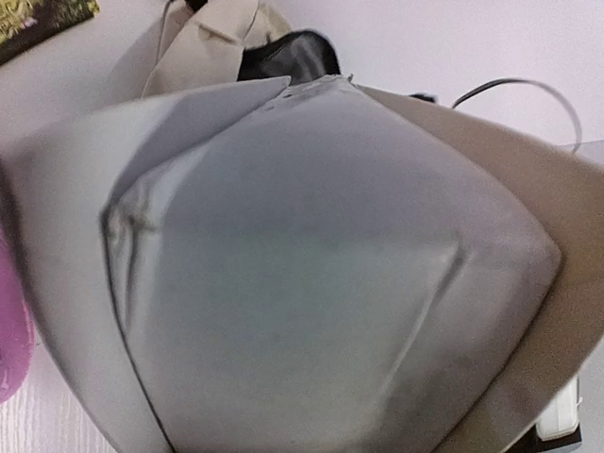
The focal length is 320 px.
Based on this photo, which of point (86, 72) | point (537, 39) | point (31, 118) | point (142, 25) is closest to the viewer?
point (31, 118)

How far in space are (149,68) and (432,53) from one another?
528 mm

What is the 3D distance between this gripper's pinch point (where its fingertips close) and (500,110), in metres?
0.809

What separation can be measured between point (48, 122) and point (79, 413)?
7.54 inches

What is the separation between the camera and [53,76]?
0.163m

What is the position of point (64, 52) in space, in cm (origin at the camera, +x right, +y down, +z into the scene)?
(-16.5, -12.1, 16.9)

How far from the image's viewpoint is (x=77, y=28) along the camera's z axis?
0.177 m

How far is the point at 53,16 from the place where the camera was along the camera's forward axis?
147 mm

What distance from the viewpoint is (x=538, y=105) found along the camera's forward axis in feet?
1.936

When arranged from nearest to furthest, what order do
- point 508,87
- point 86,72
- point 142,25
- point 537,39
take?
point 86,72 < point 142,25 < point 537,39 < point 508,87

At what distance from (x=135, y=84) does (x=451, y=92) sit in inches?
25.37

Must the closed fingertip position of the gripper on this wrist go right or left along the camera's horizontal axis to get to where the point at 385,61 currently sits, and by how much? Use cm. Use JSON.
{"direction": "right", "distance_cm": 18.2}

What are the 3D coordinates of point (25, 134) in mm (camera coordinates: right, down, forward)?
(-167, -54, 146)

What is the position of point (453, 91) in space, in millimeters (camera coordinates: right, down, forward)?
(354, -287, 614)

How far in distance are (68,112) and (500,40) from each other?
68.0 centimetres

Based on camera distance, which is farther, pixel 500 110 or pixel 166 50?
pixel 500 110

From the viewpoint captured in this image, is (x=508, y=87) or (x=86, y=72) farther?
(x=508, y=87)

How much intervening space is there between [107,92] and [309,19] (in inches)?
16.56

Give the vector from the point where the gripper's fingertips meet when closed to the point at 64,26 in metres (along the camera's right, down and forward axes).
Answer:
(-0.165, -0.191, 0.067)

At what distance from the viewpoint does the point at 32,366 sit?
0.132 m

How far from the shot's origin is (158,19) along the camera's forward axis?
9.93 inches

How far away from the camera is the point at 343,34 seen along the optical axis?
51.8 cm

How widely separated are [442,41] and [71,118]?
60.5cm

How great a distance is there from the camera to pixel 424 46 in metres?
0.520

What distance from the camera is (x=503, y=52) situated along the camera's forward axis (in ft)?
1.601

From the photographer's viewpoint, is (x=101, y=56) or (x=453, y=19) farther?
(x=453, y=19)
